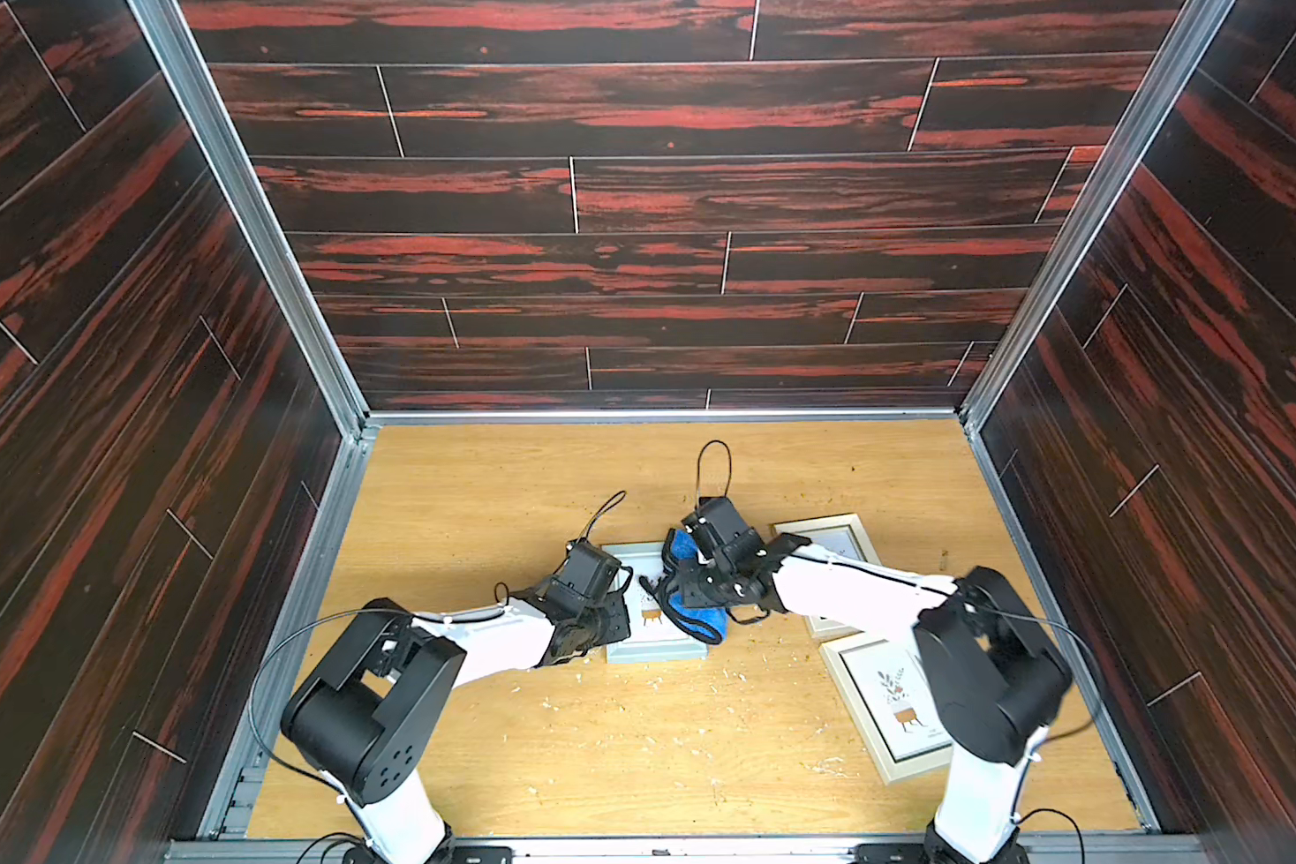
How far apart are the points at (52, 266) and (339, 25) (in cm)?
41.2
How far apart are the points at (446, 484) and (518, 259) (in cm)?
40.4
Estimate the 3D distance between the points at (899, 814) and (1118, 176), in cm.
89.2
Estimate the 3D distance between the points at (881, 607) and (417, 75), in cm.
80.9
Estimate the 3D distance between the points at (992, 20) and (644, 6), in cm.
40.8
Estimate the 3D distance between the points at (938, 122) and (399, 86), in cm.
69.0
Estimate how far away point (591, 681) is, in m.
0.91
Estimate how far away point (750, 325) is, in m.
1.09
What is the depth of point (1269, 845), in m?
0.69
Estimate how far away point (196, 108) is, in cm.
80.9
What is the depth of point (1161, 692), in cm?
82.3
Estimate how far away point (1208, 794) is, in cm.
76.0
